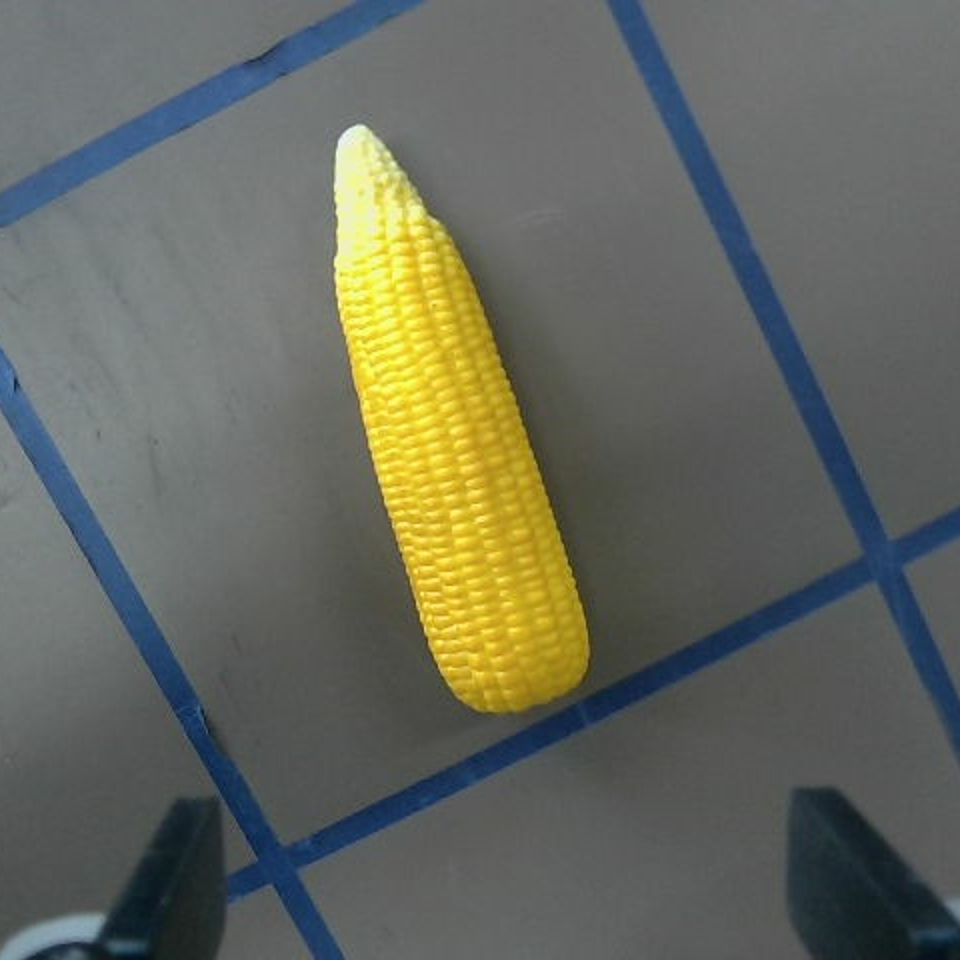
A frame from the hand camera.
- I need the approach-axis distance from the fingertips to the corn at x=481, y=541. [m] Number only.
= 0.114
- Which one, up or down in the camera frame, makes the tool point straight at the corn?
= up
